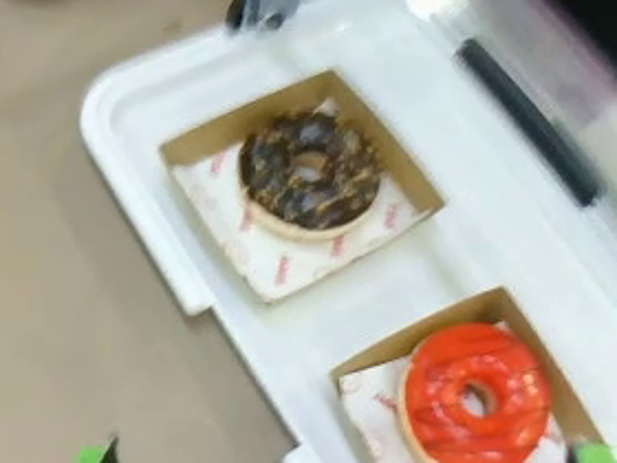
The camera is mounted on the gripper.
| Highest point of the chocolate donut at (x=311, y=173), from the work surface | 40 mm |
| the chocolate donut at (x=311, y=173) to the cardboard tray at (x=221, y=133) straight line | 67 mm |
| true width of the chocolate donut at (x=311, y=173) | 89 mm |
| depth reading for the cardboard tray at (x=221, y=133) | 521 mm |
